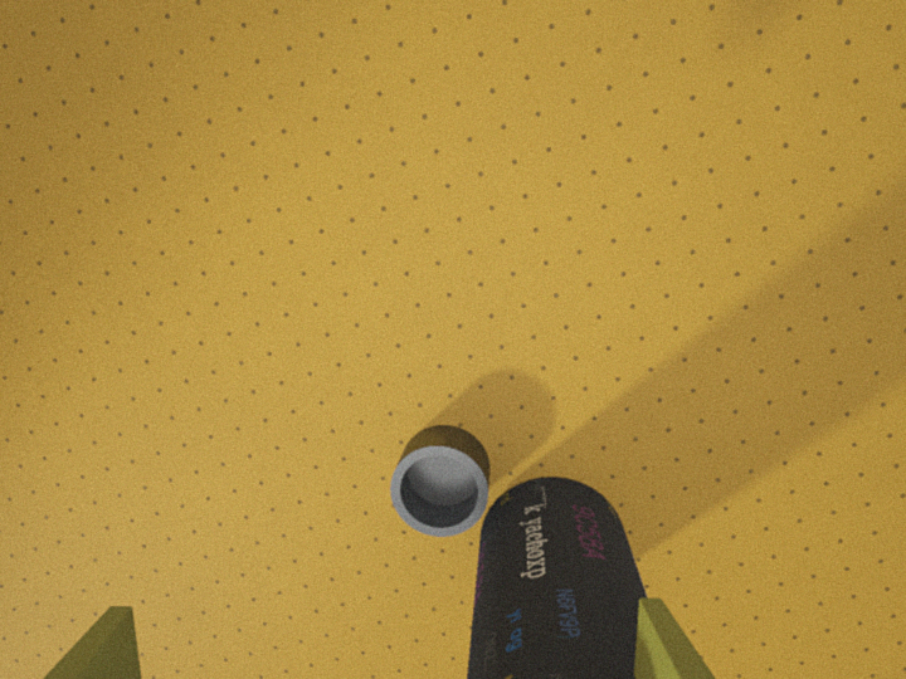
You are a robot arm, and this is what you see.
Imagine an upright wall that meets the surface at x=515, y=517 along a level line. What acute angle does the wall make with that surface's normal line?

90 deg

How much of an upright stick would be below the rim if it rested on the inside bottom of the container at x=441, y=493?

16 millimeters

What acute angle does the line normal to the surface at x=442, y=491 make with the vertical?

0 deg

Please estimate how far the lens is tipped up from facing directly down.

14 deg

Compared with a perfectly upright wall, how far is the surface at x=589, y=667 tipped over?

0 deg

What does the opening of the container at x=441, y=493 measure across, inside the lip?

27 millimeters

